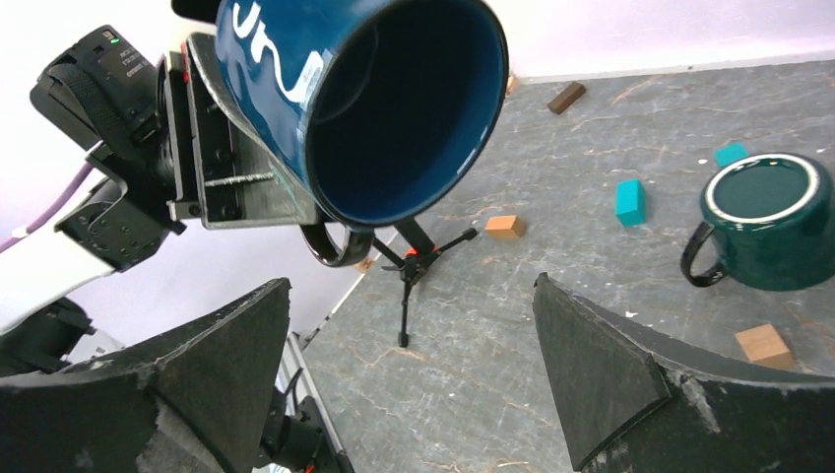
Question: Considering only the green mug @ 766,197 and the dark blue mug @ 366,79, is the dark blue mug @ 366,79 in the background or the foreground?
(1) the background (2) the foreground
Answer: (2) the foreground

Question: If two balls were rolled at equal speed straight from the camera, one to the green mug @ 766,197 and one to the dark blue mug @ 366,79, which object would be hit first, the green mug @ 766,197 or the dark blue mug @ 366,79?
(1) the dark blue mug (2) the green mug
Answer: (1) the dark blue mug

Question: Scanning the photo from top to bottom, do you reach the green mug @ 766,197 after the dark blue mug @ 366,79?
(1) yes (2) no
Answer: (1) yes

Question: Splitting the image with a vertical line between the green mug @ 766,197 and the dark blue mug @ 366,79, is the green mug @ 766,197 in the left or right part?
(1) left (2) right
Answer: (2) right

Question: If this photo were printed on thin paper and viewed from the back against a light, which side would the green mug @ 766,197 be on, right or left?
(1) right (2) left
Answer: (2) left

